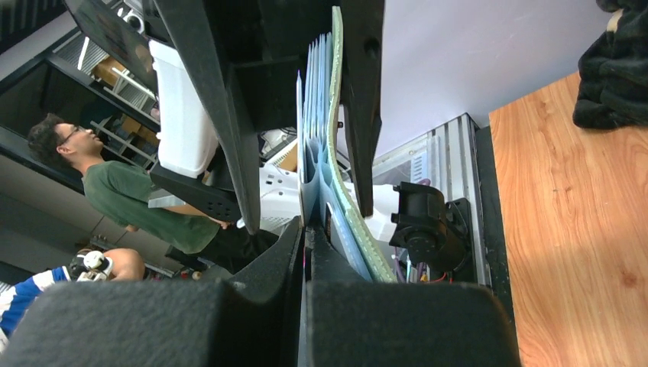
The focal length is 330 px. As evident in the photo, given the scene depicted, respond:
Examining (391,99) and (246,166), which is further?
(391,99)

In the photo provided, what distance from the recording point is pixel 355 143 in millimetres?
158

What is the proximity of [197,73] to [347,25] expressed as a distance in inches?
2.82

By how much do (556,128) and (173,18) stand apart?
21.38 inches

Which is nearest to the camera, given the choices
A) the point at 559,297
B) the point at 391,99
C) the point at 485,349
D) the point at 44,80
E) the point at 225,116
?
the point at 485,349

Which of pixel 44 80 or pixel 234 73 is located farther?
pixel 44 80

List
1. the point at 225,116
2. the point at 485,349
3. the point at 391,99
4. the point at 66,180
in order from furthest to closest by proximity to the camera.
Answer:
the point at 66,180, the point at 391,99, the point at 225,116, the point at 485,349

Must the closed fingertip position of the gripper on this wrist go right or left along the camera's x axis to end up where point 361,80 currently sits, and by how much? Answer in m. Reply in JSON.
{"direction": "right", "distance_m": 0.025}

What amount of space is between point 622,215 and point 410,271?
28.1cm

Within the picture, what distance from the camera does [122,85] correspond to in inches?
150.33

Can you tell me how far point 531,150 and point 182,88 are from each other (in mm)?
494

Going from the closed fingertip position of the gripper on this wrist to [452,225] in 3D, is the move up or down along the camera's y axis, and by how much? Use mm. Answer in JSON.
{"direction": "down", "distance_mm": 44}

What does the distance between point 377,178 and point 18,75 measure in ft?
14.085

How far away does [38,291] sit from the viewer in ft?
2.851

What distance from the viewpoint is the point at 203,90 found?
0.150m

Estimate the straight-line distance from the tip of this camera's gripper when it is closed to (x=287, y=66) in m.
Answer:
0.083

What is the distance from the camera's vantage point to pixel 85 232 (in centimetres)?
383.2

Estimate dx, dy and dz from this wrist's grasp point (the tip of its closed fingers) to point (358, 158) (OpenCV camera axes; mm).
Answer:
(24, -31, 10)

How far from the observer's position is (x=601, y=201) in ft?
1.281

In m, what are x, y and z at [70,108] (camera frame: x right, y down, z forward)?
(-2.979, -0.872, 3.873)

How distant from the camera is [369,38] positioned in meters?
0.153

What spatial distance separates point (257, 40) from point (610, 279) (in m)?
0.421

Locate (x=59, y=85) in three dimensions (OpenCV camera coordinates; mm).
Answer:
(-3022, -1111, 3756)

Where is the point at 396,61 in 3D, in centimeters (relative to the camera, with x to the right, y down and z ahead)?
(13.8, -22.0, 60.3)

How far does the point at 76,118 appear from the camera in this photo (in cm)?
392.6

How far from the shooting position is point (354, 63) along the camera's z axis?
15.4cm

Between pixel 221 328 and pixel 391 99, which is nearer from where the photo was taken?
pixel 221 328
